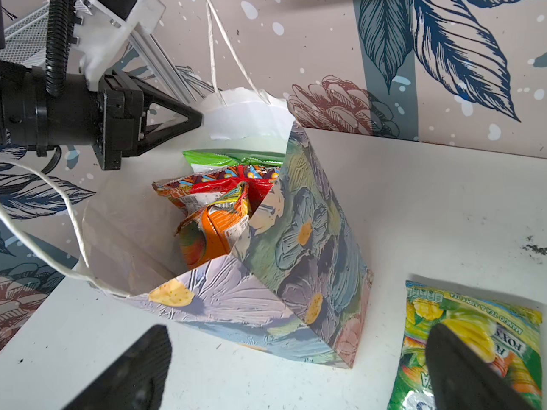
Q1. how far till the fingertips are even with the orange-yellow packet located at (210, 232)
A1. about 7.3 in

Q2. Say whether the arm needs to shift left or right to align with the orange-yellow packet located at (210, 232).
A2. left

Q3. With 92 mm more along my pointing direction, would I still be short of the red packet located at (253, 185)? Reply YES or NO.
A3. YES

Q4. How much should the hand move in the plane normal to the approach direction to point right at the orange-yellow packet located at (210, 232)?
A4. left: 3.7 in / down: 3.9 in

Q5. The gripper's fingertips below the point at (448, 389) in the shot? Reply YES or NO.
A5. NO

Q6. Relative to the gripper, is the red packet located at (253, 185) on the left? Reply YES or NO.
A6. YES

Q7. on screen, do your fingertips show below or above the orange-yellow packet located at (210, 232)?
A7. below

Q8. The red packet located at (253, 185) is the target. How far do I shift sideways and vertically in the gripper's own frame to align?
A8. left: 1.8 in / down: 1.9 in

